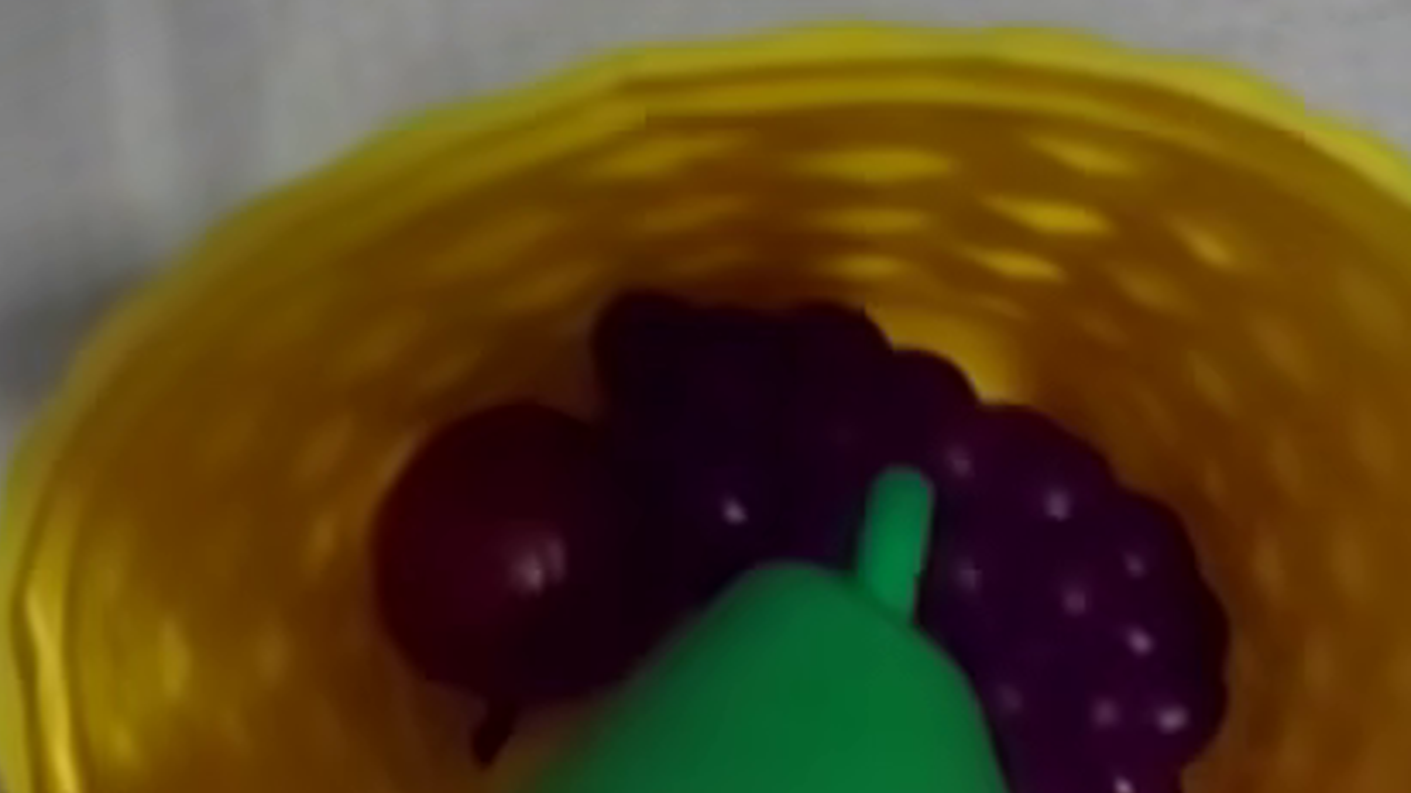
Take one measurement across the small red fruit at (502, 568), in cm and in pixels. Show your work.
Actual span ≈ 4.6 cm
Endpoints: (393, 644), (619, 488)
Apparent span = sqrt((619 - 393)^2 + (644 - 488)^2) = 275 px
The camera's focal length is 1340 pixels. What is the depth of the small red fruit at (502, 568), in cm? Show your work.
Distance from the camera = focal length * actual span / apparent span = 1340 * 4.6 / 275 = 22.4 cm
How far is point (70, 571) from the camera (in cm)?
15.9
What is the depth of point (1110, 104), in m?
0.143
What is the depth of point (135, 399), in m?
0.160
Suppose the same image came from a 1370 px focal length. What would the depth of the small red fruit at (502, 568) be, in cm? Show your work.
Distance from the camera = focal length * actual span / apparent span = 1370 * 4.6 / 275 = 22.9 cm
